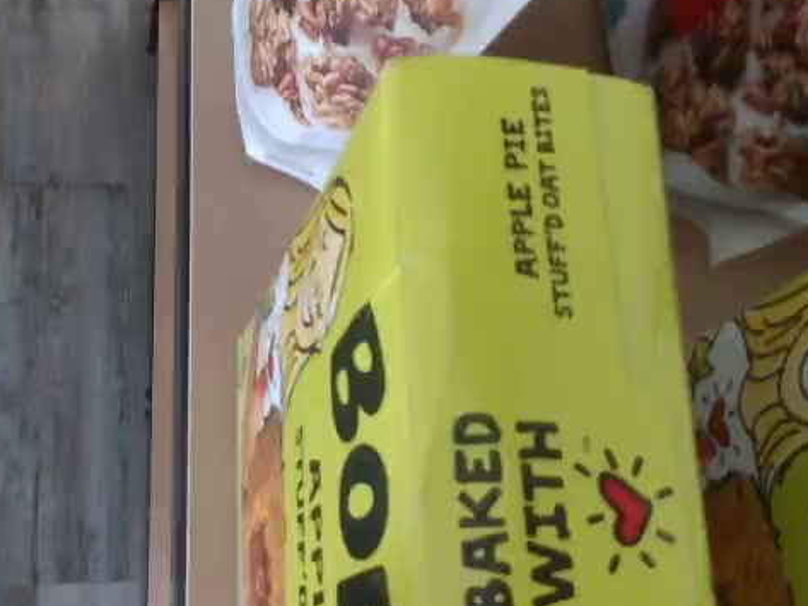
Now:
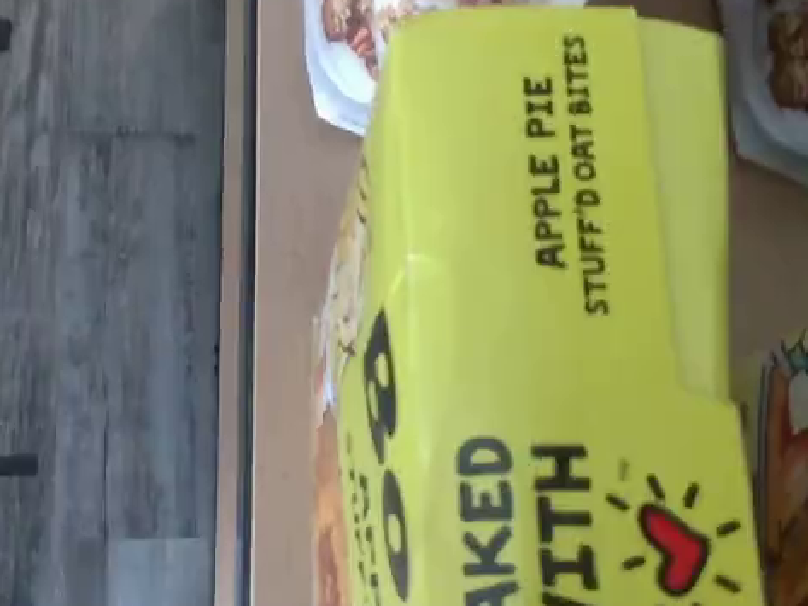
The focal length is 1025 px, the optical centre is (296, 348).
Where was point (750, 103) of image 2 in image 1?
hidden
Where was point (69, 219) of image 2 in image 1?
[0, 265]
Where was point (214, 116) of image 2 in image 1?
[146, 166]
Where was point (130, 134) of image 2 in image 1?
[62, 183]
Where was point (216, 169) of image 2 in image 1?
[147, 218]
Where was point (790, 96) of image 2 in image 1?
[672, 140]
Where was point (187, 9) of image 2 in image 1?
[118, 63]
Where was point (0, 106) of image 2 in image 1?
out of view
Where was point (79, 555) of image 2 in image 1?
[9, 602]
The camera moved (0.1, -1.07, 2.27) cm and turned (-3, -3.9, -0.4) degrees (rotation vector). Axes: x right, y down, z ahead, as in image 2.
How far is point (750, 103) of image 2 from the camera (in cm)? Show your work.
In image 1: hidden, so can't triangulate
Estimated depth ≈ 30.4 cm
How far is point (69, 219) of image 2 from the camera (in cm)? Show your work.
In image 1: (0, 265)
Lens distortion: small
Without the rotation = (0, 265) rotated by (3, 3.9, 0.4) degrees = (74, 211)
Disparity in y = 211 - 219 = -8 px, too small to triangulate
Estimated depth ≈ 106.6 cm
